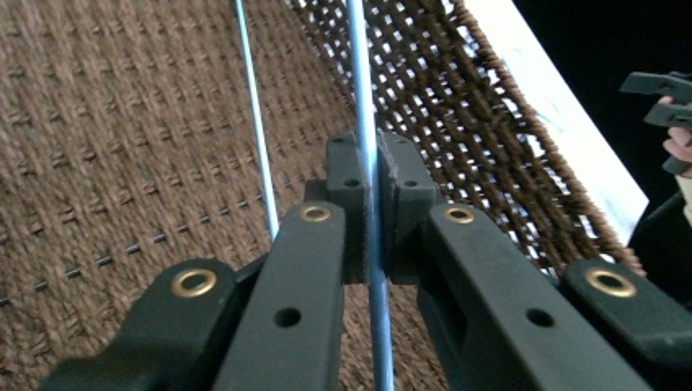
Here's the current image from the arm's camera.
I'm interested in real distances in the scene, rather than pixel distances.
### Tell me the distance between the spot at pixel <253, 69> and the spot at pixel <632, 126>.
75.1 centimetres

### Does the spot at pixel <237, 188> or the spot at pixel <454, 341> sit farther from the camera?
the spot at pixel <237, 188>

### what is distance of the spot at pixel <253, 69> to the camera
25.0 centimetres

### So is the spot at pixel <428, 344> further from the camera than 40 centimetres, would you say? Reply YES or NO.
NO

### Is the camera more than 90 centimetres away from the spot at pixel <632, 126>? Reply YES or NO.
NO

### the depth at the spot at pixel <461, 90>?
21.9 centimetres

